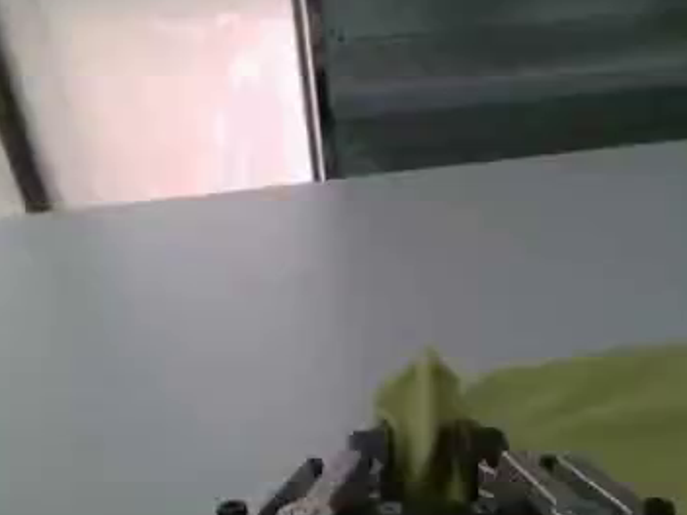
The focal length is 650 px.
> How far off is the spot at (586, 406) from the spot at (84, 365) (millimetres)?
About 210 mm.
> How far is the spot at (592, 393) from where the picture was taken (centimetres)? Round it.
About 23 cm.
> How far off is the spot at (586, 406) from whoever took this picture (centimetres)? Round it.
About 23 cm.
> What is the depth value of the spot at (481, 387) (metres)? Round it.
About 0.24 m.
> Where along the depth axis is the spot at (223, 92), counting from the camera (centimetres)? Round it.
About 154 cm.
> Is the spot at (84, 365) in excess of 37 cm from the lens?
No.
